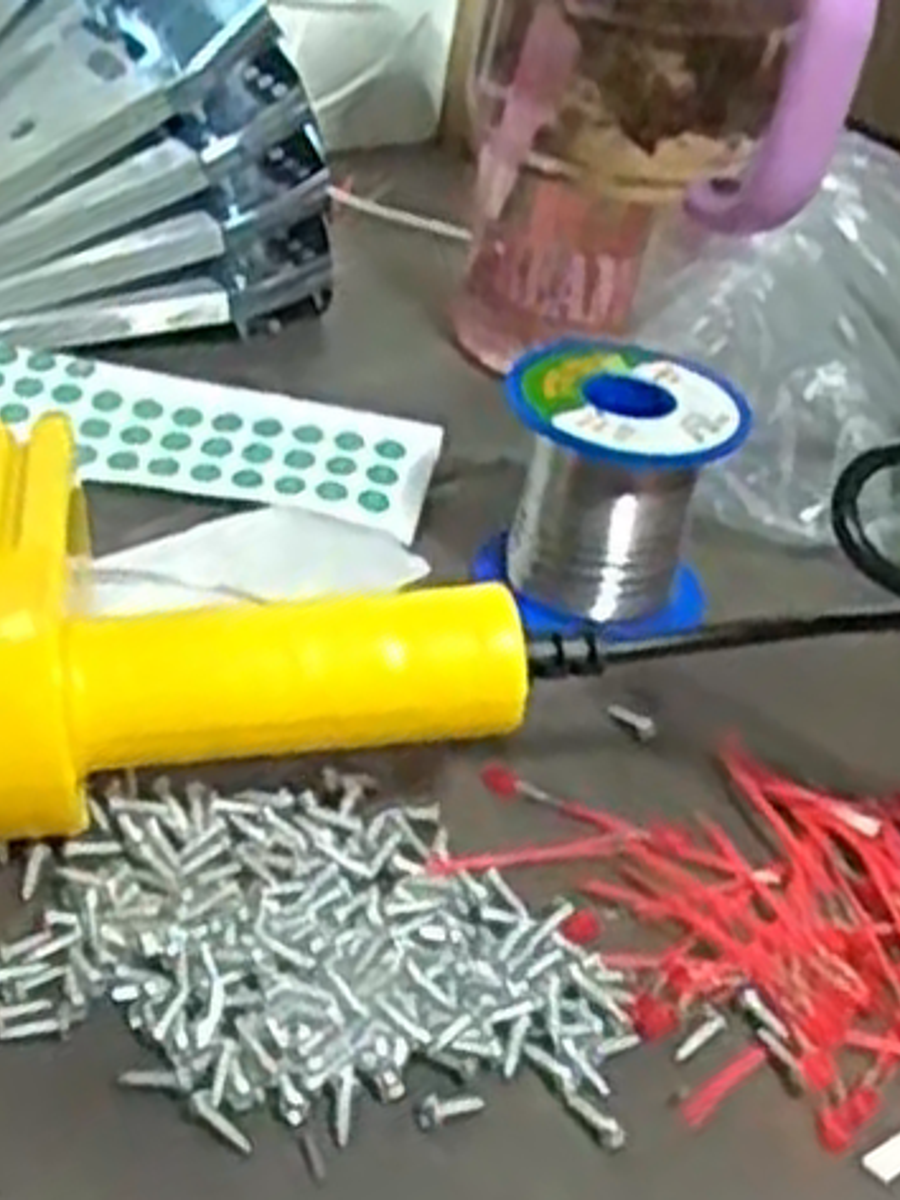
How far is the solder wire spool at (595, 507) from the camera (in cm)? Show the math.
Endpoints: (652, 349), (603, 638)
Real size ≈ 8.3 cm
Size in pixels = √((652 - 603)² + (638 - 349)²) = 293 px
Focal length ≈ 1720 px
Depth = focal length · real size / size in pixels = 1720 · 8.3 / 293 = 48.7 cm
